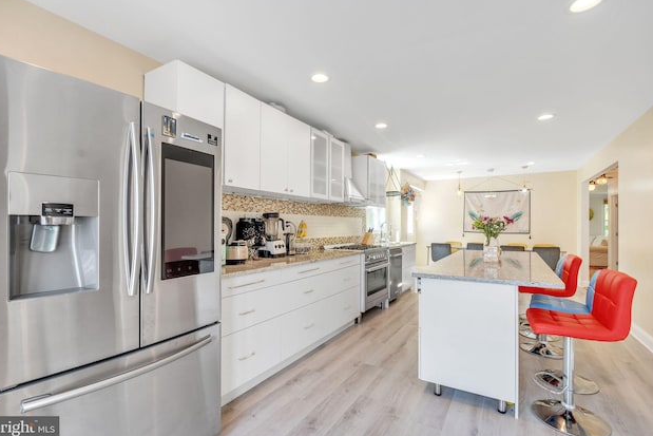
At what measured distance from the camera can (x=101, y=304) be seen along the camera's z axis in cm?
132

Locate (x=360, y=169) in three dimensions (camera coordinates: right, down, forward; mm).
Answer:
(515, -746, 4931)

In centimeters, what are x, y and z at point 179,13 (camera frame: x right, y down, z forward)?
(-85, -119, 185)

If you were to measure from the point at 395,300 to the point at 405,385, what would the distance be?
274 cm

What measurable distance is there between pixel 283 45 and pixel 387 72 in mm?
876

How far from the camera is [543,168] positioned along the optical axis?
7.16 metres

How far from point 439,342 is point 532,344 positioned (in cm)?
170

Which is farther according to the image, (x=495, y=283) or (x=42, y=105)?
(x=495, y=283)

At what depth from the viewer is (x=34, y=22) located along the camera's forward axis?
1794mm

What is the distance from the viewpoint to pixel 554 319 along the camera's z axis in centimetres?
210

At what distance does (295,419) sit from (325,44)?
2.48 meters

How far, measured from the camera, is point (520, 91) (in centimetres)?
295

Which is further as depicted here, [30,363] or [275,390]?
[275,390]

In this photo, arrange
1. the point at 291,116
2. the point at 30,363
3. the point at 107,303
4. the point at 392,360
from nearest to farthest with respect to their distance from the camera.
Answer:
1. the point at 30,363
2. the point at 107,303
3. the point at 392,360
4. the point at 291,116

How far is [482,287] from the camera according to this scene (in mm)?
2153

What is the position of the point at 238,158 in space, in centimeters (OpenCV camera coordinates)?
(-72, -48, 262)

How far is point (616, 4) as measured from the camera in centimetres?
178

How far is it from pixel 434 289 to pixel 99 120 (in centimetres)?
217

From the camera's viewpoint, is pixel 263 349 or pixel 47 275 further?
pixel 263 349

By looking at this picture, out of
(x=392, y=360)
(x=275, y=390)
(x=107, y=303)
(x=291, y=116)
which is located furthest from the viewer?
(x=291, y=116)

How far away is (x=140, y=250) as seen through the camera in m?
1.44

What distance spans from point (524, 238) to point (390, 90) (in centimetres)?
693

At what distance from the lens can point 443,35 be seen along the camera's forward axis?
2063mm
